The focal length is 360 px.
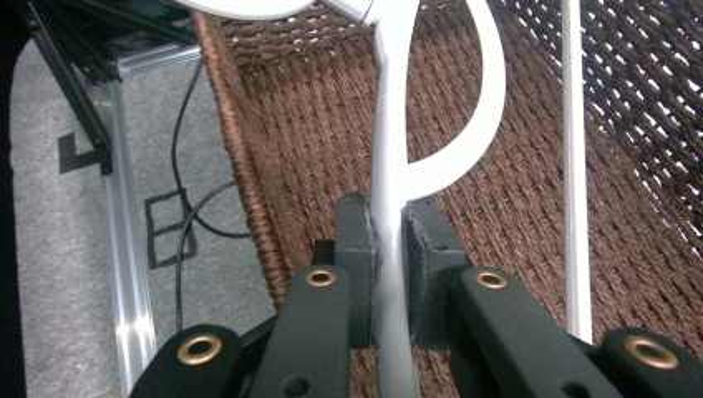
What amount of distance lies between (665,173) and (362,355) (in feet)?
0.809

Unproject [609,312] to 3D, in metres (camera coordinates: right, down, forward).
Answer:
(0.170, 0.075, 0.235)

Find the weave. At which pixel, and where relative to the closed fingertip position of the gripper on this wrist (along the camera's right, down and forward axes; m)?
(513, 216), offset (0.107, 0.005, 0.145)

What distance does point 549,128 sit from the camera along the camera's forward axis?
0.283m

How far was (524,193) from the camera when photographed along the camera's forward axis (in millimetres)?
264

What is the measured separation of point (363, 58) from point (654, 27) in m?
0.202

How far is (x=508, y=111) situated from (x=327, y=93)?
0.148 meters

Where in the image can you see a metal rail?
(125, 249)

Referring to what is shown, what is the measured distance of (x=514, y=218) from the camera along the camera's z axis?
10.16 inches

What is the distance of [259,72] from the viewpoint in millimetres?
307

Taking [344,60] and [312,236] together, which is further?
[344,60]

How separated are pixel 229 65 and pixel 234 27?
39 mm

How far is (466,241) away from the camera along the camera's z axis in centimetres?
25.3

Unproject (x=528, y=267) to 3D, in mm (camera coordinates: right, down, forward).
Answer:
(121, 47, 246)

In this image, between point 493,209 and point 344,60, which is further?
point 344,60

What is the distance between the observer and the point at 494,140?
28.1 centimetres

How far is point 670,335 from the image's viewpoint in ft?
0.752

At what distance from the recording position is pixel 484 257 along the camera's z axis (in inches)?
9.81

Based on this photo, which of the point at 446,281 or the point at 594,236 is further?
the point at 594,236
